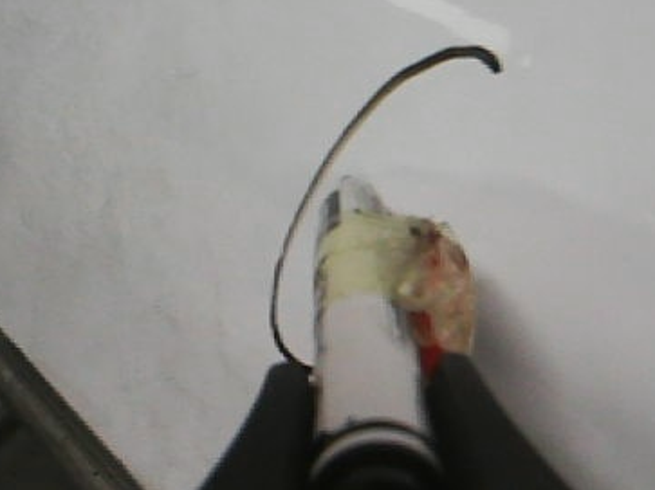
Can you tell me whether the spot at <369, 298> or the spot at <480, 447> is closer to the camera? the spot at <480, 447>
For this image, determine the depth of the spot at <502, 314>. 0.196 m
What distance separates the spot at <322, 377> from the camera? 0.107 m
Let me know the depth of the spot at <0, 154>. 0.340 m
From where this photo was taken, how far away is the spot at <556, 326>? 0.187 m
How far away does the spot at <287, 483> sit from the point where this was shot? 0.085 m
